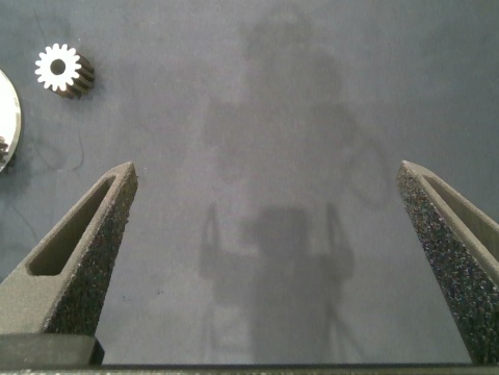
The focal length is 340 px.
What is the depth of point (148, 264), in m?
0.306
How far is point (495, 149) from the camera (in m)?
0.285
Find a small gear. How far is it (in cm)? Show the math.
Pixel: (66, 71)
Edges: (55, 91), (75, 51)
Span in the image = sqrt((75 - 55)**2 + (91 - 51)**2) = 45 px
Physical span ~ 3.9 cm
Depth = focal length * physical span / span in the image = 340 * 3.9 / 45 = 29.5 cm
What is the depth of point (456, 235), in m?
0.090
